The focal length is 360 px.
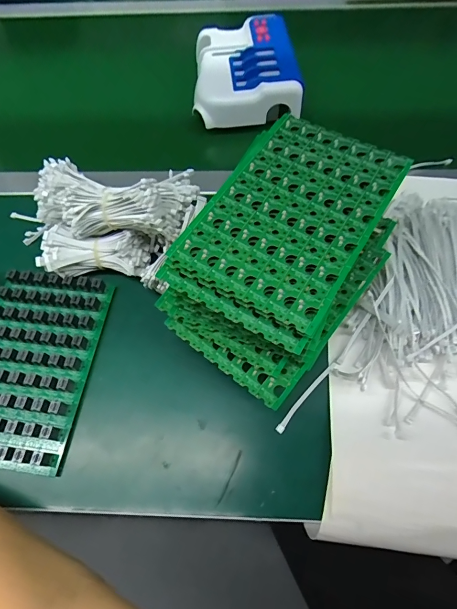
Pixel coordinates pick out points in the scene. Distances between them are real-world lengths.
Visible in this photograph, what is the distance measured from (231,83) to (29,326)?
39.6 cm

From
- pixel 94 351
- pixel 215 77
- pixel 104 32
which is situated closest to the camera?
pixel 94 351

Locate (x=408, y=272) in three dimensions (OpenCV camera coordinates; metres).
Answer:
(0.187, -0.033, 0.380)

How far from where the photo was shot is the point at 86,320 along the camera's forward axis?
1.200ft

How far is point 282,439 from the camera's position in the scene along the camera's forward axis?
0.32 meters

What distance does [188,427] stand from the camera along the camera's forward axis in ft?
1.11

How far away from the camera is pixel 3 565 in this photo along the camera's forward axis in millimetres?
228

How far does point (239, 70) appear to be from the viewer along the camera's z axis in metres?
0.51

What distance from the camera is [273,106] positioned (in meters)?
0.49

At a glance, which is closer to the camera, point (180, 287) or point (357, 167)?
point (180, 287)

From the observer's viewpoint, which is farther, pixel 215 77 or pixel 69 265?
pixel 215 77

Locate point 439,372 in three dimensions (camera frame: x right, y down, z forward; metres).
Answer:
(0.197, 0.064, 0.341)

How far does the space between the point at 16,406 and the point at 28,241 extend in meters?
0.20

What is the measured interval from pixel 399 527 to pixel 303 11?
939 mm

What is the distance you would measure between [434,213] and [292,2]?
66.3 cm

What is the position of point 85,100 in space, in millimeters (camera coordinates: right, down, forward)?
(-401, -572, 1022)

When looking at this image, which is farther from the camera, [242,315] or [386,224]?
[386,224]

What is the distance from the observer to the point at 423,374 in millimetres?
342

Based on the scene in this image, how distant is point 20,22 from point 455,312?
3.603 feet

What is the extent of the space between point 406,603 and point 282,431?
0.32 m

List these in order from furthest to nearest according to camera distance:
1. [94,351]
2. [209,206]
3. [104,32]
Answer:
[104,32], [94,351], [209,206]

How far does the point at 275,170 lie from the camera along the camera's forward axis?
0.31 m

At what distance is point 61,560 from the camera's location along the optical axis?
9.66 inches
